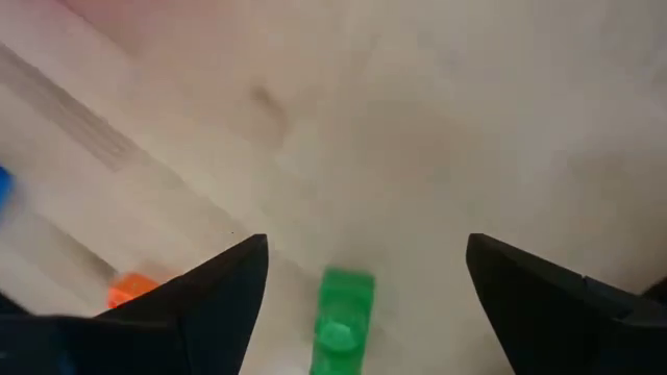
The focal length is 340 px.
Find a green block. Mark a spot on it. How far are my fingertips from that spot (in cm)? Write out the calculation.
Where the fingertips would meet: at (368, 247), depth ≈ 10.9 cm
Green block: at (344, 319), depth ≈ 18.2 cm
Forward = object depth − fingertip depth = 18.2 − 10.9 = 7.3 cm
Right of the fingertips ≈ -0.6 cm
Down from the fingertips ≈ 5.1 cm
Straight-line distance = √(forward² + right² + down²) = √(7.3² + (-0.6)² + 5.1²) = 8.9 cm
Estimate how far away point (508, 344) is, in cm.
8.6
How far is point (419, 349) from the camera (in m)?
0.212
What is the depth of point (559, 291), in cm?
6.8
